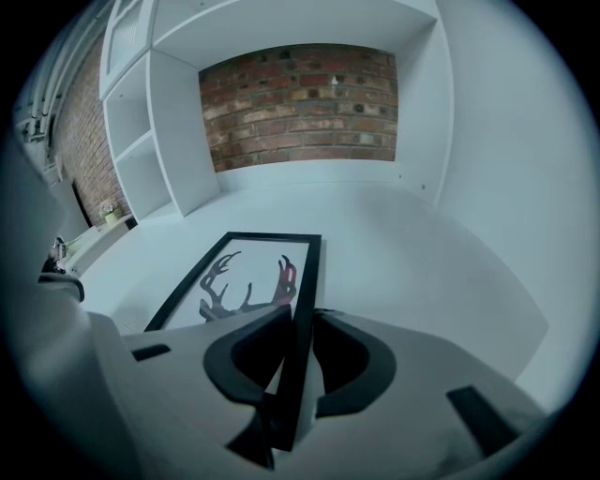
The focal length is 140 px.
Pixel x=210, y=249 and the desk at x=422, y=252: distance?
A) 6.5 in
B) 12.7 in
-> B)
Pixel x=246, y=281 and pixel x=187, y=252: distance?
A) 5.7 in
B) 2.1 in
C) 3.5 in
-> A)
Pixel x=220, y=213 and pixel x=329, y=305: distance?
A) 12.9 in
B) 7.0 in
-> A)
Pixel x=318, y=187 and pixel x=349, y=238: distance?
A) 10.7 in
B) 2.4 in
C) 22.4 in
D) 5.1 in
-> A)
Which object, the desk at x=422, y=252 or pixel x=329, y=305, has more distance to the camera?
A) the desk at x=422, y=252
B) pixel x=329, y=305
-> A)
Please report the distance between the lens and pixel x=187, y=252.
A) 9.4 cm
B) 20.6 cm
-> B)
